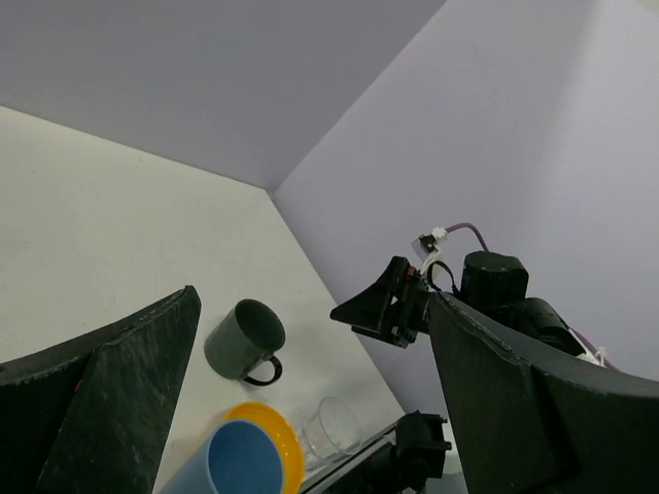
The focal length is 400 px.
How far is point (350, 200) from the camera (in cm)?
105.7
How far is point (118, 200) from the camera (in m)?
0.683
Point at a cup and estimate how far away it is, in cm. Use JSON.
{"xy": [239, 460], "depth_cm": 40.4}
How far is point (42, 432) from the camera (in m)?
0.070
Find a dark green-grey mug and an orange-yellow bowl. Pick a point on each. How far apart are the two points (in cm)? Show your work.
Dark green-grey mug: at (248, 337), depth ≈ 54.8 cm
Orange-yellow bowl: at (259, 414), depth ≈ 53.3 cm
Offset in the image plane ≈ 10.1 cm
Depth offset = 54.8 - 53.3 = 1.5 cm
Distance = √(offset in the image plane² + depth offset²) = √(10.1² + 1.5²) = 10.2 cm
